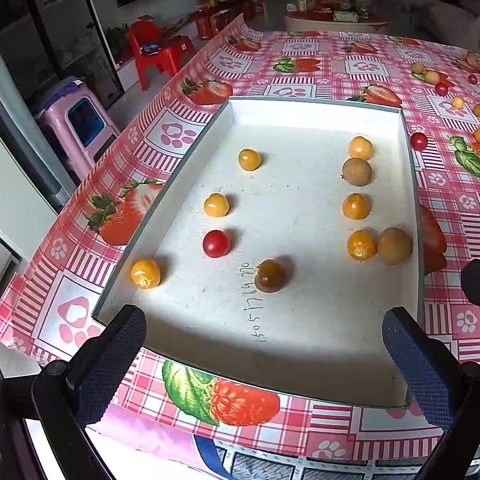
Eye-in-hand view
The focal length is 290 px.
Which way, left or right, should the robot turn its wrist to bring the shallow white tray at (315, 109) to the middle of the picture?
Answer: right
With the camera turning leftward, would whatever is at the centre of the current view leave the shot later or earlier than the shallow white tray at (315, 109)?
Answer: later
